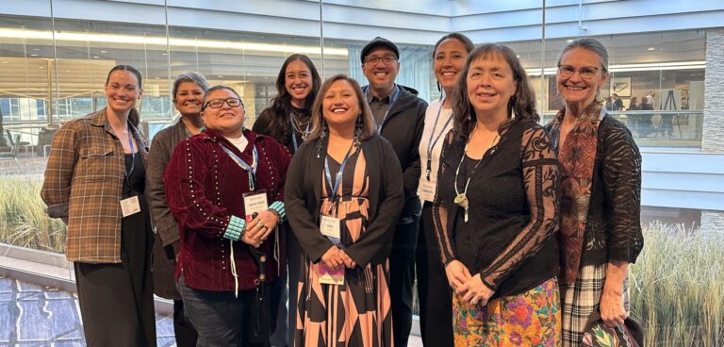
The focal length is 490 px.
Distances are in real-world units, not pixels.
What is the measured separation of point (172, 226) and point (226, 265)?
1.42ft

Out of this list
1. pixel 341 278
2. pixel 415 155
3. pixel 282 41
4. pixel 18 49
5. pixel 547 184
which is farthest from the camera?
pixel 18 49

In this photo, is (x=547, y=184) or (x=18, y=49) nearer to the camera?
(x=547, y=184)

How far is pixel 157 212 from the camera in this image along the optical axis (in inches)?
92.9

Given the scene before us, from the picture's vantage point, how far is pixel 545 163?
1565 mm

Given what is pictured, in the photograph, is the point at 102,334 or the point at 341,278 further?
the point at 102,334

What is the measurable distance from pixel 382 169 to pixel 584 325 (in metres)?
0.95

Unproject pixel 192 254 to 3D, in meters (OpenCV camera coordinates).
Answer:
(-0.72, 0.34, 2.11)

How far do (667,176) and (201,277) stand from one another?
250 cm

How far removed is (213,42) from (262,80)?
2.46 feet

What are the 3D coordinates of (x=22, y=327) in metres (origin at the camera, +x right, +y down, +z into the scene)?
(-2.59, 1.18, 3.77)

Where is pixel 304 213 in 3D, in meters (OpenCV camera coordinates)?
(-0.24, 0.16, 2.02)

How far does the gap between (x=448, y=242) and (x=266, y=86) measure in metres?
2.80

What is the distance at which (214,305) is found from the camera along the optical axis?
214 cm

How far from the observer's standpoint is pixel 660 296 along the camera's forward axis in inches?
113

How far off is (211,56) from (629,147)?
3.85m

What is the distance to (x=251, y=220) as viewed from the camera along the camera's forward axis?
210 cm

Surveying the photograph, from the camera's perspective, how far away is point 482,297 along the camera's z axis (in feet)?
5.35

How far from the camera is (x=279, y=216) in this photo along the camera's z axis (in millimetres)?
2164

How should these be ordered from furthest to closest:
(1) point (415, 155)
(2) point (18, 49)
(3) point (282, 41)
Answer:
(2) point (18, 49) > (3) point (282, 41) > (1) point (415, 155)

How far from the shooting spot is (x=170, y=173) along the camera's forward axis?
2086 millimetres

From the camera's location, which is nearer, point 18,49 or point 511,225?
point 511,225

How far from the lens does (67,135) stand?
8.03 feet
